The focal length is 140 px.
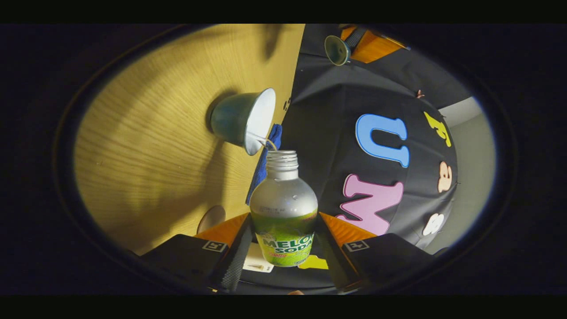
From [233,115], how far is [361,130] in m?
0.591

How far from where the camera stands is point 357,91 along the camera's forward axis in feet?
1.643

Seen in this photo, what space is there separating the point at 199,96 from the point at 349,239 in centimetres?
18.0

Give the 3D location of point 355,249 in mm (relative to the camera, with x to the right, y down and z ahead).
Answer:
(47, 58, 60)

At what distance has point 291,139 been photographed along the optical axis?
60.3cm

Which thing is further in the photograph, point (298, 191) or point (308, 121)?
point (308, 121)

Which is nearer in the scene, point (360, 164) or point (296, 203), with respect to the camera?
point (296, 203)

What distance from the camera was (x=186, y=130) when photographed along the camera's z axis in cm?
8.3

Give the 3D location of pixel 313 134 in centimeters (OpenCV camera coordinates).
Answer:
(13.7, -18.5, 58.3)

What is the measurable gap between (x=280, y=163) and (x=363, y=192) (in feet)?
1.664

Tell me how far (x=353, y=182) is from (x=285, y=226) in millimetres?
484

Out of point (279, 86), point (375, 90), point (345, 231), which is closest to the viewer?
point (345, 231)

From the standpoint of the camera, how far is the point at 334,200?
1.639 feet

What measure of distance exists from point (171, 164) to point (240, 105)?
0.082 metres

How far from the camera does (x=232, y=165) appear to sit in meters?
0.216

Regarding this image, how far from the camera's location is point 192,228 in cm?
11.7

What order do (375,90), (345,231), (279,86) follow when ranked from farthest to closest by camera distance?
(375,90), (279,86), (345,231)

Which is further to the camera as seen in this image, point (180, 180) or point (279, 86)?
point (279, 86)

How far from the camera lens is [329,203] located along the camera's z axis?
1.648 feet

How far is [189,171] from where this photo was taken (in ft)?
0.345

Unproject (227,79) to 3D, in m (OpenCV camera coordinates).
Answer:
(-0.061, -0.111, 0.100)

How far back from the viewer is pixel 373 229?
1.408ft

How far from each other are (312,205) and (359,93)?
2.429ft
